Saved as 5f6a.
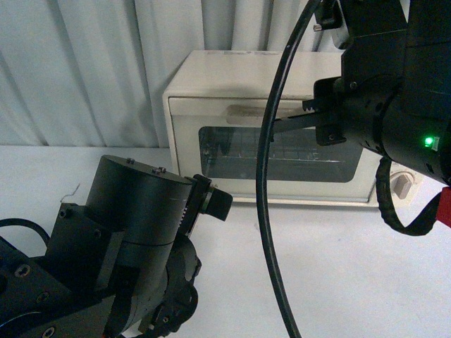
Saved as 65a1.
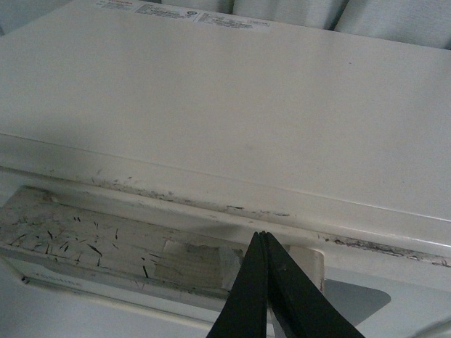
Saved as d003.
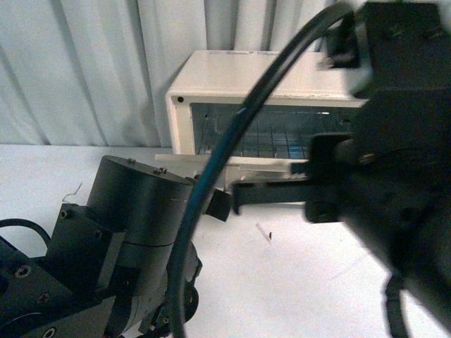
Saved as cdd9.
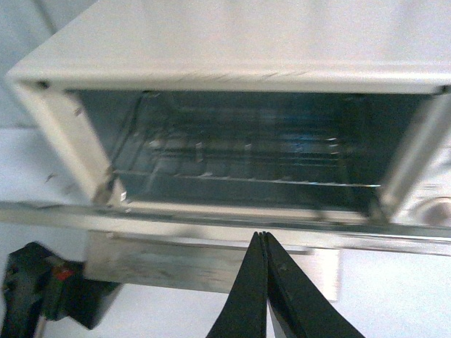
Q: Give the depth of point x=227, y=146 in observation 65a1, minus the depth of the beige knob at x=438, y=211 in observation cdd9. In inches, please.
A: -4
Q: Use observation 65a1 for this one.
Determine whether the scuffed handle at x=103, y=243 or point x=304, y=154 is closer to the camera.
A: scuffed handle at x=103, y=243
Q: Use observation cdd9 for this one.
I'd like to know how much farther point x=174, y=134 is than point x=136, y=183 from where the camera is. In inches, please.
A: 2
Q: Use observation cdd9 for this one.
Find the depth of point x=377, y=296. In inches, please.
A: 11
